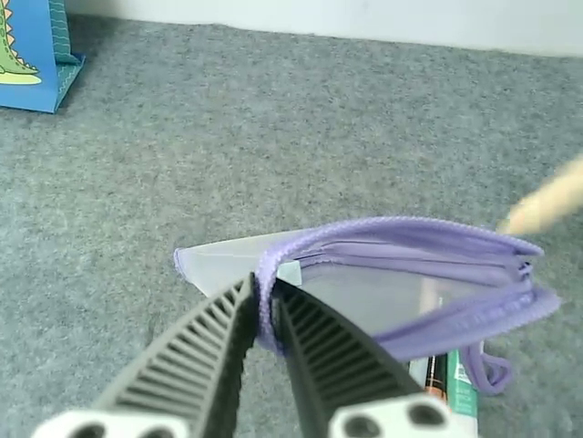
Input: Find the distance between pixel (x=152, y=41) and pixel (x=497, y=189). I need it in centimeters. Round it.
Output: around 38cm
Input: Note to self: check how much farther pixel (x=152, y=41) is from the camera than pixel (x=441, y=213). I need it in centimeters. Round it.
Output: around 8cm
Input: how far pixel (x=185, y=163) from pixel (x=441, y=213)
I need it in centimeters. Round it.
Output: around 23cm
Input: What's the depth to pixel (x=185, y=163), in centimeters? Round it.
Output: around 37cm
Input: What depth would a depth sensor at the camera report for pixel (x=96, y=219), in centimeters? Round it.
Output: around 34cm
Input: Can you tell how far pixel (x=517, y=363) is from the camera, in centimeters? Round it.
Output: around 31cm
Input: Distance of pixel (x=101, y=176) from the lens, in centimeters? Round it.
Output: around 36cm
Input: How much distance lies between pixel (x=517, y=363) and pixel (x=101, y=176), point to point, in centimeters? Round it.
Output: around 37cm
